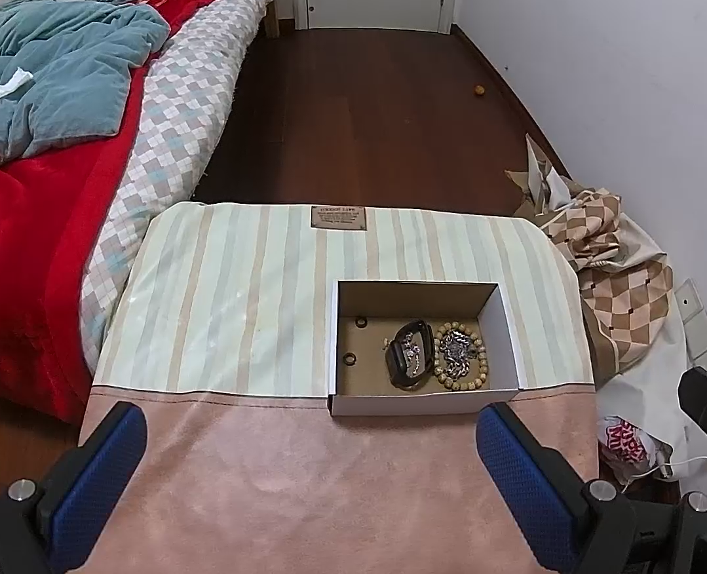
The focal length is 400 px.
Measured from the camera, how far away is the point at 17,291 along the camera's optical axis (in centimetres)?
38.5

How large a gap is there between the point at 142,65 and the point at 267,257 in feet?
1.997

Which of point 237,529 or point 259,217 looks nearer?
point 237,529

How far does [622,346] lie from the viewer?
690mm

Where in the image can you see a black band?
(404, 360)

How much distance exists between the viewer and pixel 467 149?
140.3 centimetres

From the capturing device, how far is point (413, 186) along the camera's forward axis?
1264 millimetres

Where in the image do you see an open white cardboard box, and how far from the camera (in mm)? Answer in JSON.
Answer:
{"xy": [424, 403], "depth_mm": 361}

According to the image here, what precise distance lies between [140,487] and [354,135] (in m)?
1.331

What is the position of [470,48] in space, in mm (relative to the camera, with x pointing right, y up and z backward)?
(683, 1314, -1883)

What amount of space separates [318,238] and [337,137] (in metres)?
0.995

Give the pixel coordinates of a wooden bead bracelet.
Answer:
[477,365]

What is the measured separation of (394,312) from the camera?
45.0 centimetres

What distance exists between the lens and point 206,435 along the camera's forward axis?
14.52 inches

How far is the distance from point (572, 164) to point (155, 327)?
1356 millimetres

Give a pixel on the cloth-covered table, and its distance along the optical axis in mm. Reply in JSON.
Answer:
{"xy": [305, 497], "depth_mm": 345}

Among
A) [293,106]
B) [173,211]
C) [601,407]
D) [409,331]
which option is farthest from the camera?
[293,106]

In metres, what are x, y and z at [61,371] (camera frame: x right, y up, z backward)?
(-0.400, -0.120, -0.438)

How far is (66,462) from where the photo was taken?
0.069 meters

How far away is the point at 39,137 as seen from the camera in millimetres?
531

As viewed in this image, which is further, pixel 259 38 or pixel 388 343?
pixel 259 38
